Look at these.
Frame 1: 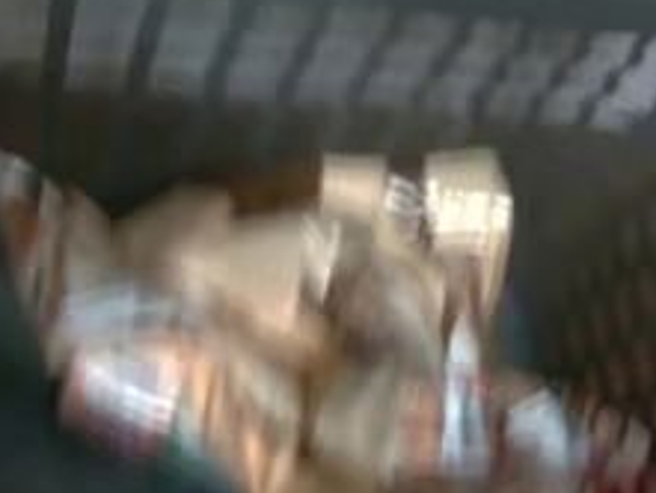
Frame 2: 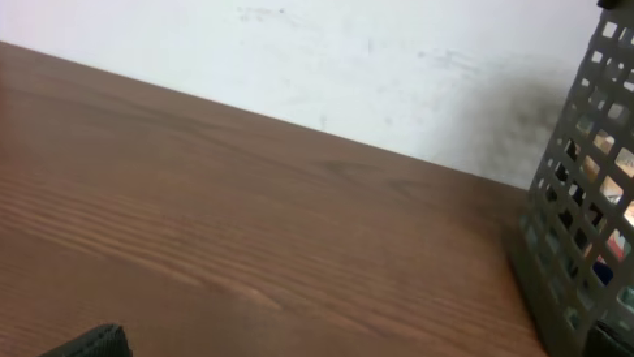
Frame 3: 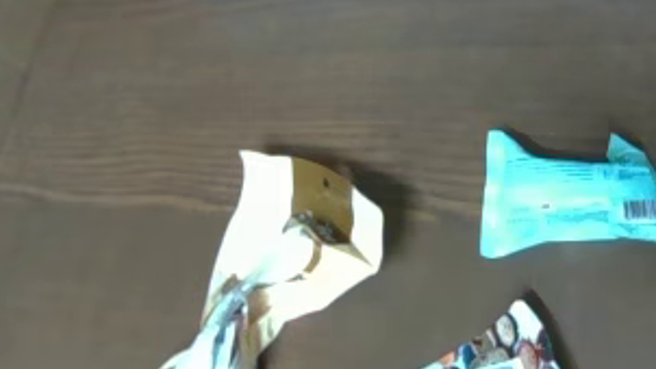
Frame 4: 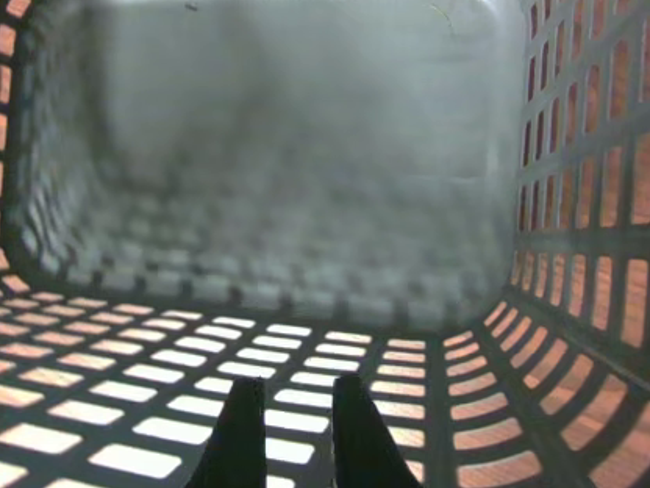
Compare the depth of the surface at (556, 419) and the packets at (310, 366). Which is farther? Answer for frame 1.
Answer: The surface at (556, 419), it's more distant.
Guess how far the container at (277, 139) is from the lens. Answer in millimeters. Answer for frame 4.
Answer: It's roughly 335 millimetres from the lens.
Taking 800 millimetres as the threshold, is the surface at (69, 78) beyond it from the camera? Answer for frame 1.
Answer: Nope.
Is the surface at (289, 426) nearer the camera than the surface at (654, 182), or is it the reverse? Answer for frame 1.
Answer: The surface at (289, 426) is closest.
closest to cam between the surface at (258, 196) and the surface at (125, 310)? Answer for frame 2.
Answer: It's the surface at (125, 310).
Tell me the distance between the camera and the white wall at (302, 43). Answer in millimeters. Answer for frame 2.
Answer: The depth is 577 millimetres.
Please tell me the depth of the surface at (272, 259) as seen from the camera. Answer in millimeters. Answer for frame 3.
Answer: Looks like 491 millimetres.
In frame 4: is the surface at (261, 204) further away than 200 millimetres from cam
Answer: Yep.
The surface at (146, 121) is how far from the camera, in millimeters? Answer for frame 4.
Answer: Maybe 356 millimetres.
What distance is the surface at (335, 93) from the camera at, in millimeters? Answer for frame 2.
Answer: Depth: 601 millimetres.
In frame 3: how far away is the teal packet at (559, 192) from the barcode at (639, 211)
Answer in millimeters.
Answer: Looks like 49 millimetres.
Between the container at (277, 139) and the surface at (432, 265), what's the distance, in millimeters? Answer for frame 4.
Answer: They're about 129 millimetres apart.
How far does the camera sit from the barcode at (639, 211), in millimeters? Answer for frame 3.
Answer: Estimated at 408 millimetres.
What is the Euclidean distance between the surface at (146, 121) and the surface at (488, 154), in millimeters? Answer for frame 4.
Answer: About 233 millimetres apart.
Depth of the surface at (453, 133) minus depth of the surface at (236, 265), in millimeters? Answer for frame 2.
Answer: Something like 254 millimetres.
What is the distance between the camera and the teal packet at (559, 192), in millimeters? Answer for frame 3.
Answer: It's about 426 millimetres away.
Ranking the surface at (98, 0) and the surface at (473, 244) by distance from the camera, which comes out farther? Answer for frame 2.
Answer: That's the surface at (98, 0).
